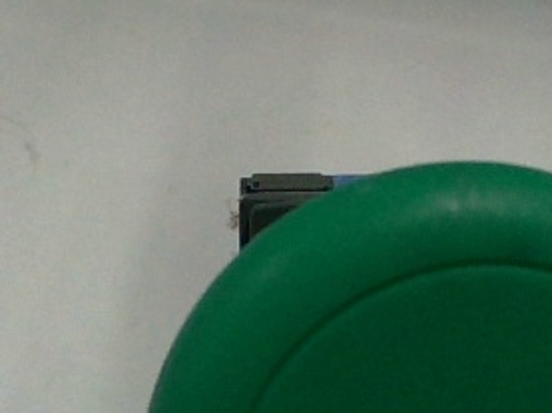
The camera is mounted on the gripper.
sensor-to-green button seen at (463, 410) distance - 3 inches.
sensor-to-pixel (307, 332) distance - 3 inches.
sensor-to-pixel (102, 52) distance - 17 inches.
sensor-to-pixel (435, 292) distance - 3 inches.
sensor-to-pixel (311, 244) distance - 3 inches.
sensor-to-pixel (305, 258) distance - 3 inches.
